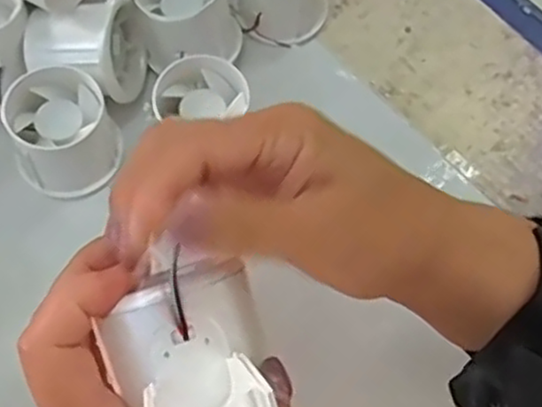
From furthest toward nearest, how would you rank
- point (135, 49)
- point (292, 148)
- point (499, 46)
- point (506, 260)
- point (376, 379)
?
point (499, 46)
point (135, 49)
point (376, 379)
point (506, 260)
point (292, 148)

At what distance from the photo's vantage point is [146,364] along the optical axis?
236 mm

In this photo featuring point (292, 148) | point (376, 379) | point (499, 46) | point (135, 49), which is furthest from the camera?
point (499, 46)

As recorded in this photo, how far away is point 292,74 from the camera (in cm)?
43.2

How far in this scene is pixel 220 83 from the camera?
1.252ft

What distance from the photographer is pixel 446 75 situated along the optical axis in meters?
0.436

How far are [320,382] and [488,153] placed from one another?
0.543 feet

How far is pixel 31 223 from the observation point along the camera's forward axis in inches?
14.97

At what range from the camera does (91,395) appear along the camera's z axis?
0.747 ft

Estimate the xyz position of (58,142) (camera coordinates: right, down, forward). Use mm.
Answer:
(-109, -31, 358)

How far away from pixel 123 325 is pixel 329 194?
8.3cm

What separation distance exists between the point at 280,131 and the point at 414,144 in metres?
0.196

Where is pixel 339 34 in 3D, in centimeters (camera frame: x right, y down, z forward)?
(4.3, -10.7, 44.1)

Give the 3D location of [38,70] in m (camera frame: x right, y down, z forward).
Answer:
(-0.123, -0.070, 0.366)

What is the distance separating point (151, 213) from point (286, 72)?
0.769 feet

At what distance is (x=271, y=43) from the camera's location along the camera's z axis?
426 mm

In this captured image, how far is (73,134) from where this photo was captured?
360mm

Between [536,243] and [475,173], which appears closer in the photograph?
[536,243]

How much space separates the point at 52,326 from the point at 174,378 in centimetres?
4.3

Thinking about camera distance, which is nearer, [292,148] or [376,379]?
[292,148]

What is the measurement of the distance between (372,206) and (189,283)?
69 millimetres

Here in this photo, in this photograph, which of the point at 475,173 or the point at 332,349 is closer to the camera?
the point at 332,349

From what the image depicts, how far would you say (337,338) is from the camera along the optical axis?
0.366m
